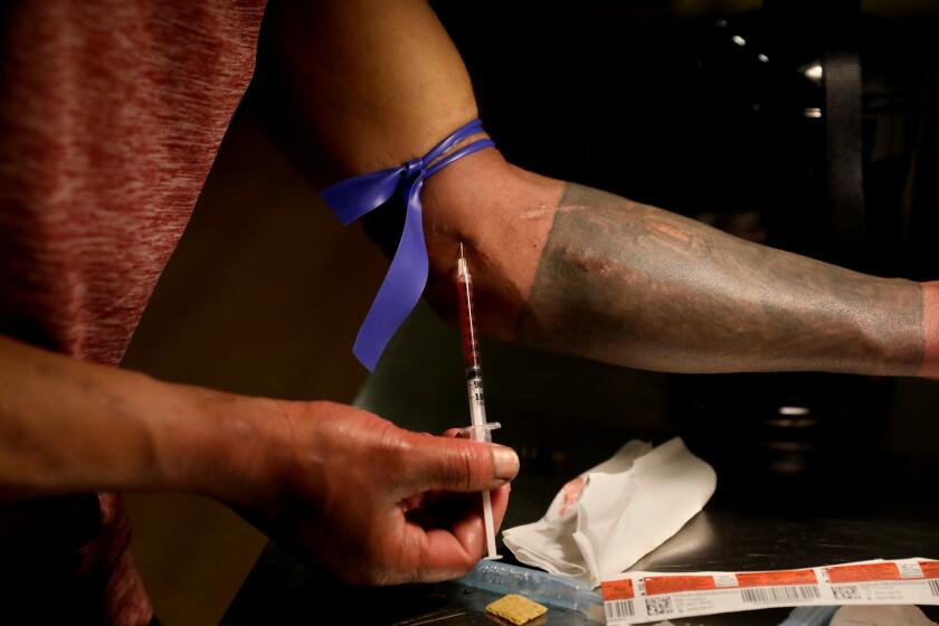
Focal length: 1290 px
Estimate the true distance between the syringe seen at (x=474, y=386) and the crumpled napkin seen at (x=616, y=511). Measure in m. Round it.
about 0.09m
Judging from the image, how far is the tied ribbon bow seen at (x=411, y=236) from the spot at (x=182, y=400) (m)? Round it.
about 0.16m
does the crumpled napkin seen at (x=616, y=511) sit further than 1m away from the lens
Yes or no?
no
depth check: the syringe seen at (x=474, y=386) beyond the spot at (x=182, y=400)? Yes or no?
yes
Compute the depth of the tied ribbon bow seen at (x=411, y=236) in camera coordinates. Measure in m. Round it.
about 0.62m
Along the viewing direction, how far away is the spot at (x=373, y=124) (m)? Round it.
about 0.64m
